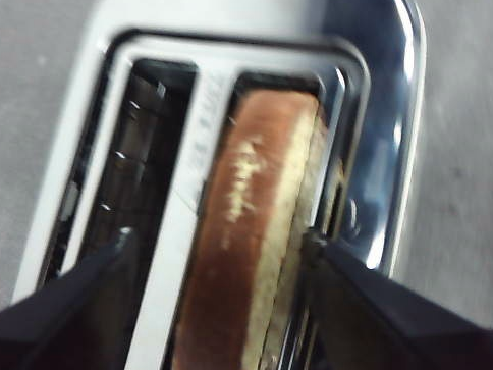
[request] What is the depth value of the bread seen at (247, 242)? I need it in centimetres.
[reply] 12.4
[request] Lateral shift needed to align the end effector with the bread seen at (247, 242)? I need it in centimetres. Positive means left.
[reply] -0.7
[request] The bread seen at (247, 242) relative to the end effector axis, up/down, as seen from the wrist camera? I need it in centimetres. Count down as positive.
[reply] -0.5
